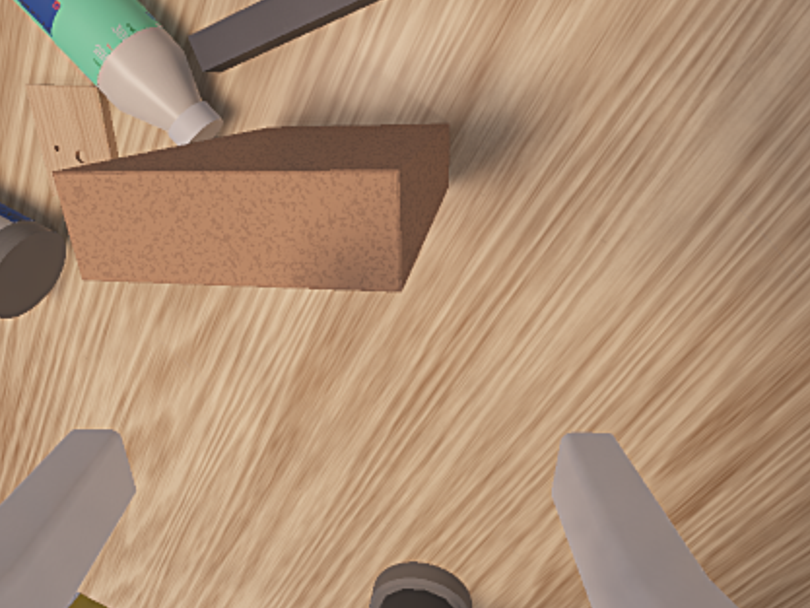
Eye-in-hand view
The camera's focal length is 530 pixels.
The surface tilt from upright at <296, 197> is 90°.
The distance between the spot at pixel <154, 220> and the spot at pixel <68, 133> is 24.5 centimeters.
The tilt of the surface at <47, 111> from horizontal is 0°.
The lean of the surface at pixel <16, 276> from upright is 0°.
